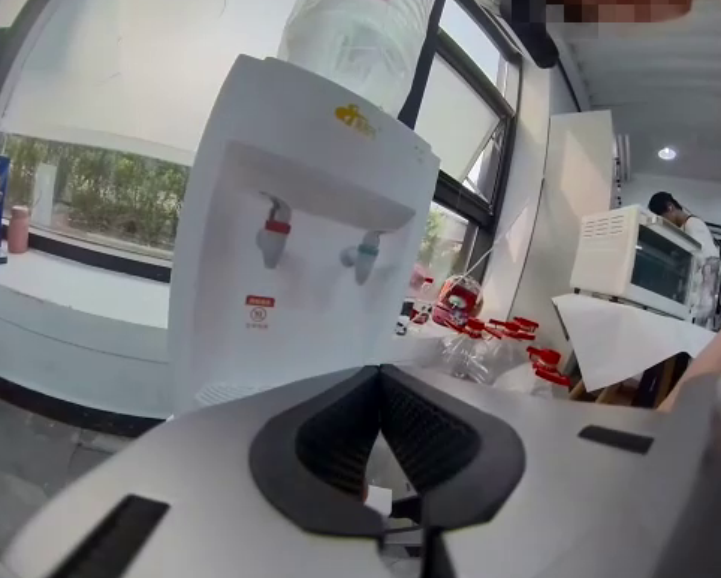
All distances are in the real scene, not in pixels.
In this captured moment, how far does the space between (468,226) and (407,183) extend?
54.85 inches

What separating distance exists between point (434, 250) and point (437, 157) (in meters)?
1.165

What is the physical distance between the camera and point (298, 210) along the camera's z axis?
24.5cm

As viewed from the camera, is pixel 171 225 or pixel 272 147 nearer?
pixel 272 147

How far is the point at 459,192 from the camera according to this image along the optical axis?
1.100 meters

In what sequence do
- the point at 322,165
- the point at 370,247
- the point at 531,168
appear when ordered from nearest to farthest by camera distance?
1. the point at 322,165
2. the point at 370,247
3. the point at 531,168

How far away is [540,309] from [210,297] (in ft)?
4.770

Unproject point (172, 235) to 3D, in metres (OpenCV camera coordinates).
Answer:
(-0.649, -0.164, 0.646)

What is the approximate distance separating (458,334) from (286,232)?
28.96 inches

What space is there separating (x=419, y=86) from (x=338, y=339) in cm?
110.6

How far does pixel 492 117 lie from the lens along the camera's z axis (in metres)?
1.159

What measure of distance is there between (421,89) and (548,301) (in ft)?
4.234

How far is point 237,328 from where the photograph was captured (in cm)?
26.1

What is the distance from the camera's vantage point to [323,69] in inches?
8.89

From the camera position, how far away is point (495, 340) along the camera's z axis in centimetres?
78.1

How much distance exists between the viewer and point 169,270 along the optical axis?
61.8 cm

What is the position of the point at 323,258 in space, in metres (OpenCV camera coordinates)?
(-0.047, -0.039, 0.286)

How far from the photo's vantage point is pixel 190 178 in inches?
6.62

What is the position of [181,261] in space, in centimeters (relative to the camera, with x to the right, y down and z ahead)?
(-17.4, -2.2, 18.9)

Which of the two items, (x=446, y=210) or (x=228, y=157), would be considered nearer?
(x=228, y=157)

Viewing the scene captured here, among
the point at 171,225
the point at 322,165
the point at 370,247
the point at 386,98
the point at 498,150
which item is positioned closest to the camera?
the point at 322,165

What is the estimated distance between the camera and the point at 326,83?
18.3cm
